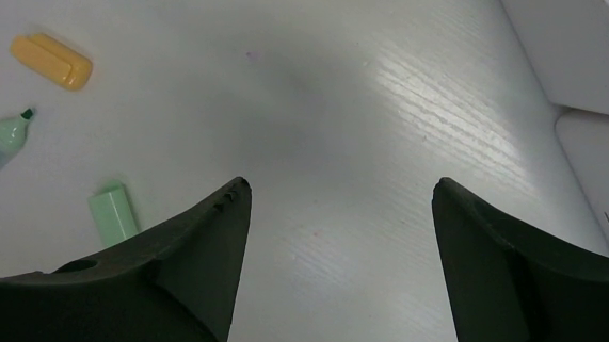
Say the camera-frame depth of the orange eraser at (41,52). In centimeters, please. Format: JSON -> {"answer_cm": 27}
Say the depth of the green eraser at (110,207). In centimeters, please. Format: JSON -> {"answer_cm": 28}
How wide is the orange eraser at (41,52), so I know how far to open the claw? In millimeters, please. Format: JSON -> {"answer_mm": 24}
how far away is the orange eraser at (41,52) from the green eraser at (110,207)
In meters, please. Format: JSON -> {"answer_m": 0.11}
